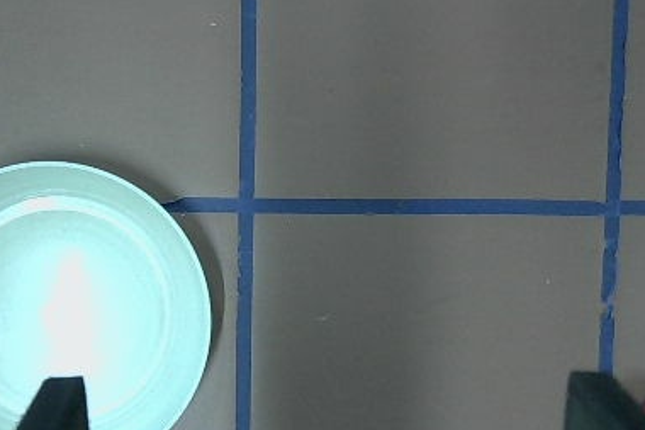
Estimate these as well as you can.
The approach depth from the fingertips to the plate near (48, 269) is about thirty-four centimetres.
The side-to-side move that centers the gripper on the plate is sixteen centimetres left.
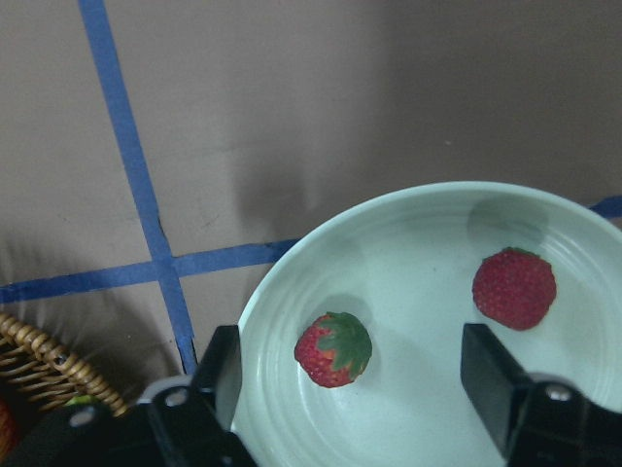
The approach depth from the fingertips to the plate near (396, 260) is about four centimetres.
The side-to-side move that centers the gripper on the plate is two centimetres right.
